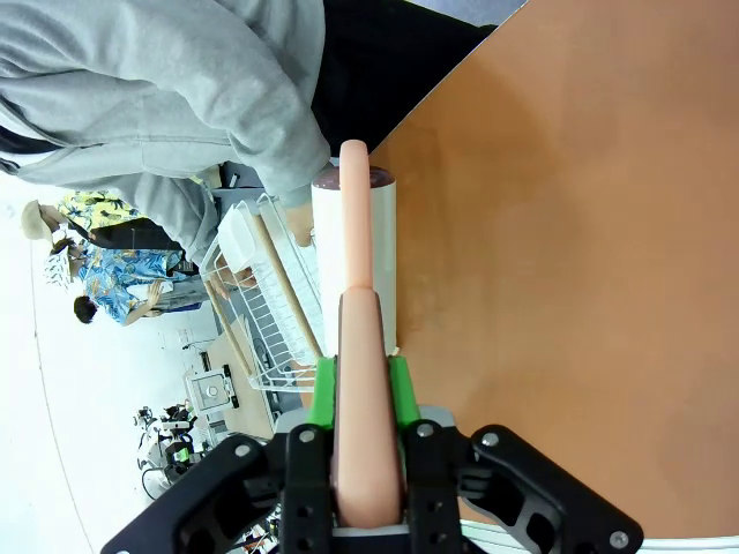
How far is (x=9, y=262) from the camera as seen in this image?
10.902 ft

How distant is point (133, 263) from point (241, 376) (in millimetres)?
867

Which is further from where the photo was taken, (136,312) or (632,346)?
(136,312)

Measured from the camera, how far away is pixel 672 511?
29.7cm

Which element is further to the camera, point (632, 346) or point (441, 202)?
point (441, 202)

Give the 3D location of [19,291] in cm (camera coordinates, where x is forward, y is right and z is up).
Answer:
(333.8, -374.4, -7.5)

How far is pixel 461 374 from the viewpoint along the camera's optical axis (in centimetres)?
54.9

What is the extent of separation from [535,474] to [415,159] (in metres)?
0.526

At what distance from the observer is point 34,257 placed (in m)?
3.530

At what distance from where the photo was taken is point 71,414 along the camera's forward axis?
3.406 metres

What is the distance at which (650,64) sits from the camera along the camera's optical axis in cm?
27.8

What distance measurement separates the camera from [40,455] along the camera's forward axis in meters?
3.042

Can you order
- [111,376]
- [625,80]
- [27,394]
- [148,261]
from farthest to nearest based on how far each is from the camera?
[111,376]
[27,394]
[148,261]
[625,80]

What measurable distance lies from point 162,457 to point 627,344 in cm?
92.0

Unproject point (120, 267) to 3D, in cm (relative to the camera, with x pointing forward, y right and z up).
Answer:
(201.4, -136.4, 9.4)

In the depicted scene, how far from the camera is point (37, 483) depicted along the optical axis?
2.916 m

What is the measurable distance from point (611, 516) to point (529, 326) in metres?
0.392
